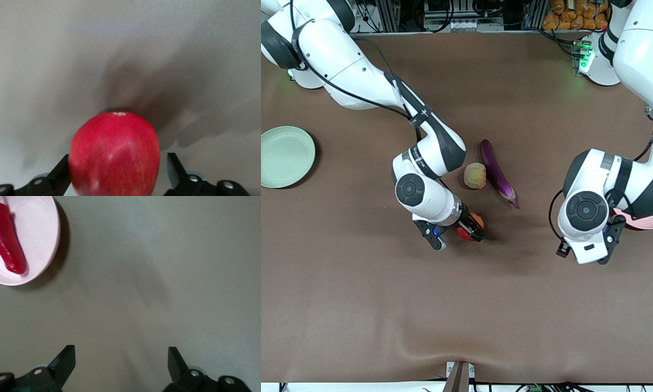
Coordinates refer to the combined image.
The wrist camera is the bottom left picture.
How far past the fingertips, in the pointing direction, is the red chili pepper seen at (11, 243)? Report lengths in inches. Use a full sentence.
The remaining forward travel before the fingers are even with the red chili pepper seen at (11, 243) is 5.1 in.

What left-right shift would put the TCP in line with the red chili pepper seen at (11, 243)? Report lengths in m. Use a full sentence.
The off-center distance of the red chili pepper seen at (11, 243) from the gripper centerline is 0.206 m left.

